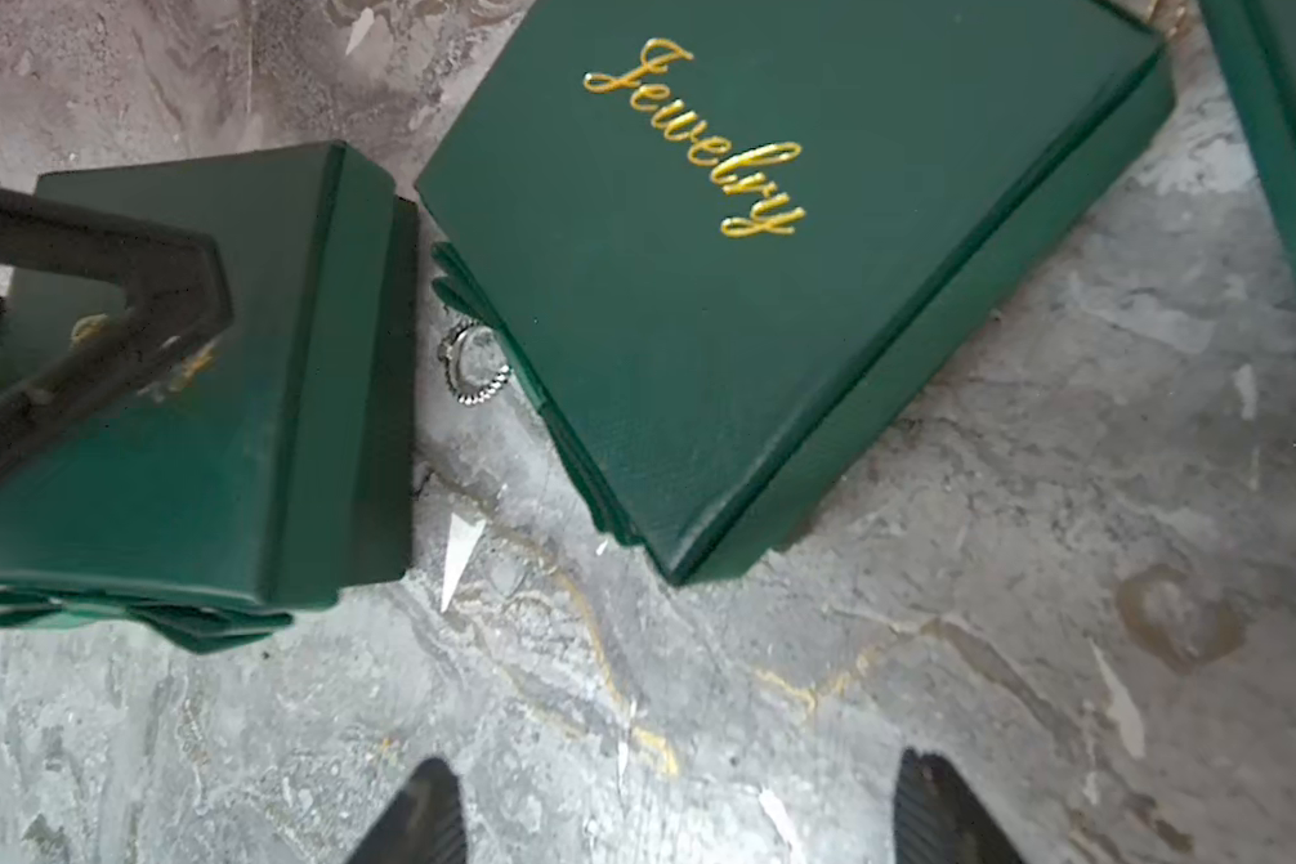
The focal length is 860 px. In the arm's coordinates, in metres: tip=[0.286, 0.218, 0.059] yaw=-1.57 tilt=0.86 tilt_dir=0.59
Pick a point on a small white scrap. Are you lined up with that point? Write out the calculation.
Small white scrap: pixel (459, 555)
Spot straight below the gripper: (859, 725)
Offset right in the picture ≈ -0.088 m
Offset up in the picture ≈ 0.022 m
Picture right, in the arm's axes = (cos(yaw), sin(yaw)) = (cos(-1.57), sin(-1.57)) = (0.001, -1.000)
Picture up, in the arm's axes = (-sin(yaw), cos(yaw)) = (1.000, 0.001)
Move = offset right × picture right + offset up × picture up = -0.088 × (0.001, -1.000) + 0.022 × (1.000, 0.001) = (0.022, 0.088) m
Target = tip + move = (0.286, 0.218) + (0.022, 0.088) = (0.308, 0.306) m
Length of the move = √(0.022² + 0.088²) = 0.091 m
Lined up (within 0.02 m)? 0.091 ≥ 0.02, so no
